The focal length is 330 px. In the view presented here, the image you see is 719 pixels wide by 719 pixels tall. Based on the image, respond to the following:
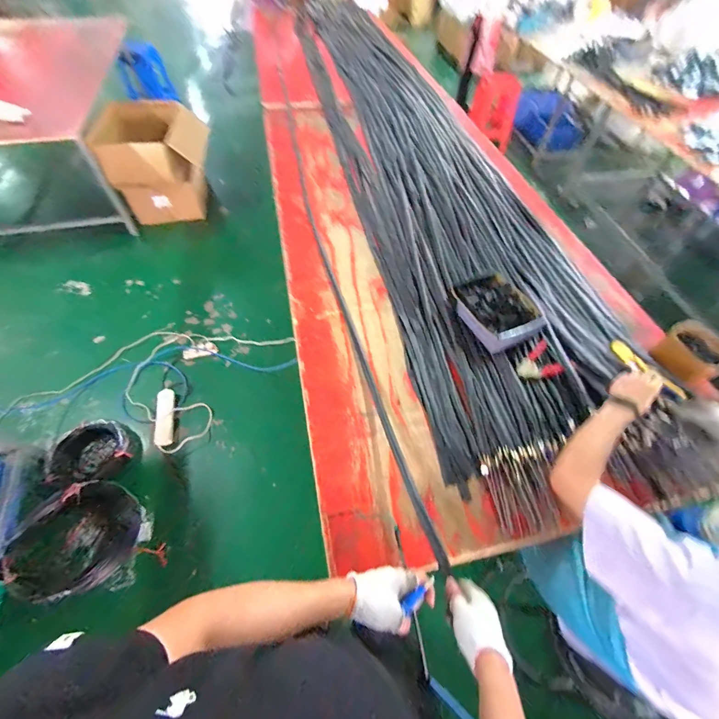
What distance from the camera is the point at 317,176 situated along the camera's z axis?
158.1 centimetres

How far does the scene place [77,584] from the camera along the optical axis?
1226mm

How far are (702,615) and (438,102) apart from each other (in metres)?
2.394

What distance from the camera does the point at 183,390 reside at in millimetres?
1713

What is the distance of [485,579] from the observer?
1.264 metres

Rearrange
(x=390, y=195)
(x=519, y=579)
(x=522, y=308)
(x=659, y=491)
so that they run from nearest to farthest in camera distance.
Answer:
(x=659, y=491), (x=522, y=308), (x=519, y=579), (x=390, y=195)

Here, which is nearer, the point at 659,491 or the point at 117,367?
the point at 659,491

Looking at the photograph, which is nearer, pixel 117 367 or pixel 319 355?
pixel 319 355

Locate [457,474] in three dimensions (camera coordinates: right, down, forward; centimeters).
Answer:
(24.6, 28.8, 82.6)

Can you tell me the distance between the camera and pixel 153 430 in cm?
160.7

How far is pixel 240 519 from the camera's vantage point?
1.366 meters

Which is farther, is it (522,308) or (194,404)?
(194,404)

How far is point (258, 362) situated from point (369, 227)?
1.010 m

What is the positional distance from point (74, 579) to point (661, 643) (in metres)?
1.754

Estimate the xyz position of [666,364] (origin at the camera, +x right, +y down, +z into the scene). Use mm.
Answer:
(951, 15, 1020)

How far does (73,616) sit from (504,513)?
151.5cm

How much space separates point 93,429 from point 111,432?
3.34 inches

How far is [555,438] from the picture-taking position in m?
0.835

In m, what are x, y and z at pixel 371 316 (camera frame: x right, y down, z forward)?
(0.040, -0.147, 1.120)

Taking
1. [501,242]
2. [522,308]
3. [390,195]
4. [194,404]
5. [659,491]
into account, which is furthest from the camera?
[194,404]

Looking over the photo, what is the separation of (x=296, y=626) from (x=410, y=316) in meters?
0.886

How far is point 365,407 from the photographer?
0.912 m

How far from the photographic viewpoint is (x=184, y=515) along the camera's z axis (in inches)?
54.87
